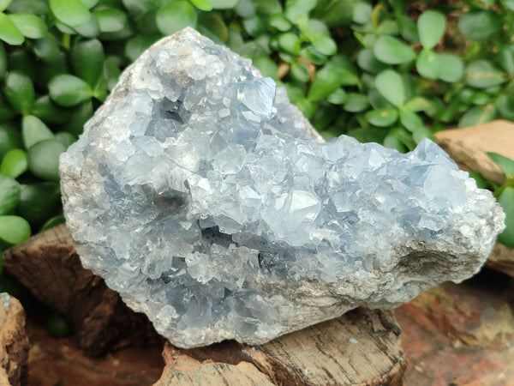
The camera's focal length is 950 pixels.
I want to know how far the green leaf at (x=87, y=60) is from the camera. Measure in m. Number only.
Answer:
0.376
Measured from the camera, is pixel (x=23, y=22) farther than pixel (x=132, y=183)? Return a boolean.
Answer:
True
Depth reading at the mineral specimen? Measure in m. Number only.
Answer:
0.293
